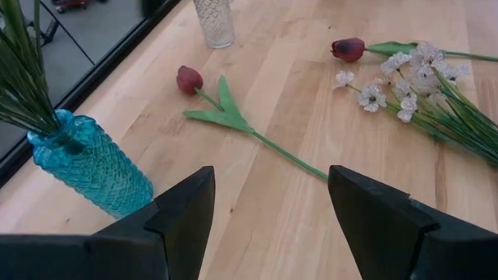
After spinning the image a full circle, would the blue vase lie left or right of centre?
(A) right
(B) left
(B)
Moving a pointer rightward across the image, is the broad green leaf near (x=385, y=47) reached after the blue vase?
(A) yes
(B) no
(A)
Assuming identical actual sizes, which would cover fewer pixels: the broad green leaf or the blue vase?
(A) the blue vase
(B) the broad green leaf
(B)
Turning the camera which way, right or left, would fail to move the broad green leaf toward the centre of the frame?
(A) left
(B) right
(A)
